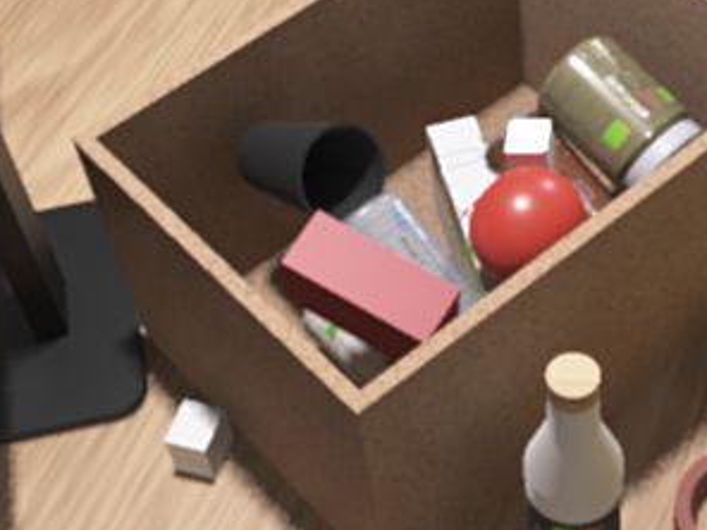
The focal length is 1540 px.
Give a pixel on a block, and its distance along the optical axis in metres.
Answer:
(199, 438), 1.092 metres

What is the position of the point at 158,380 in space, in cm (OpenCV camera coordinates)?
(-14.7, 8.8, 117.5)

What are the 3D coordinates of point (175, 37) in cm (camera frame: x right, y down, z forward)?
(-16.1, -20.6, 141.3)

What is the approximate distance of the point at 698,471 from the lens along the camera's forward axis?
104.3cm

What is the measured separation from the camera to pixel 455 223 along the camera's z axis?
113.8 centimetres

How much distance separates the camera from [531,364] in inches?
38.51

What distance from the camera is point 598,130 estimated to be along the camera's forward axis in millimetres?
1065

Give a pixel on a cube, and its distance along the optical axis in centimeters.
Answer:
(531,144), 104.5 centimeters

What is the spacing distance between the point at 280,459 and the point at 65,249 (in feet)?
0.94

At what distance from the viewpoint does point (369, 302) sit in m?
0.95

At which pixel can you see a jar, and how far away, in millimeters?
(615,113), 1058 millimeters

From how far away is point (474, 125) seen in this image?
3.816 ft

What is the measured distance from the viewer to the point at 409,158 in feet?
4.19

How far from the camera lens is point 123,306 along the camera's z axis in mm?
1211
